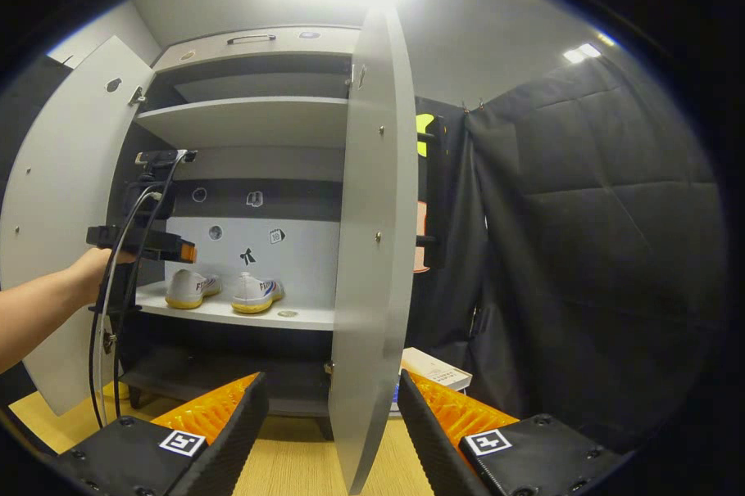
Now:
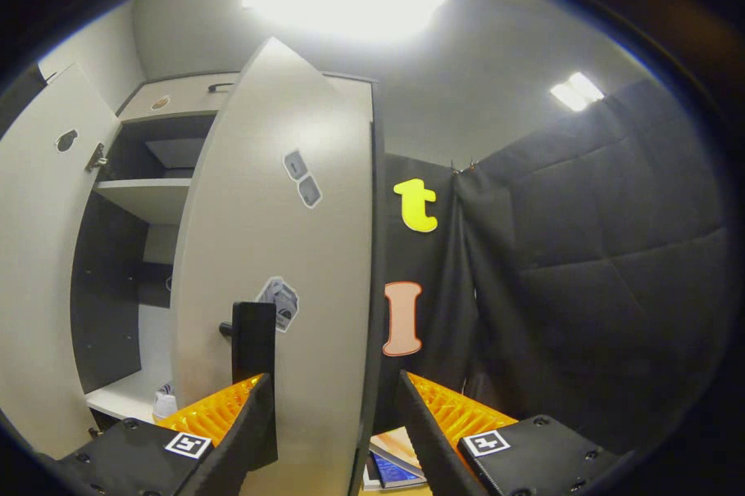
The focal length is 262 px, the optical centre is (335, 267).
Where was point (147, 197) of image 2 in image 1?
[179, 121]
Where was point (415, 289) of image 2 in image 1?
[426, 207]
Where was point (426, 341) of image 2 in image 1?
[437, 263]
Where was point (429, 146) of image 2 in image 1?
[439, 86]
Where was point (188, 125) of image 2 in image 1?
[211, 68]
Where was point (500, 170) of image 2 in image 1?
[506, 108]
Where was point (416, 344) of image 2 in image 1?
[427, 265]
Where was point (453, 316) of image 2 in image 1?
[464, 241]
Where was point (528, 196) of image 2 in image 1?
[530, 128]
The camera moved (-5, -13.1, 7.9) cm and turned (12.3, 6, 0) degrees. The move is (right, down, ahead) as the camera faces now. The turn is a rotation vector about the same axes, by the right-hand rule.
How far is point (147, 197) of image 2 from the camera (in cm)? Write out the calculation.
Match in image 1: (179, 121)
Lens distortion: too large to triangulate
Depth by eye: about 37.6 cm
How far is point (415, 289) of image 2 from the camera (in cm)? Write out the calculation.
Match in image 1: (426, 207)
Lens distortion: too large to triangulate
Depth by eye: about 95.3 cm
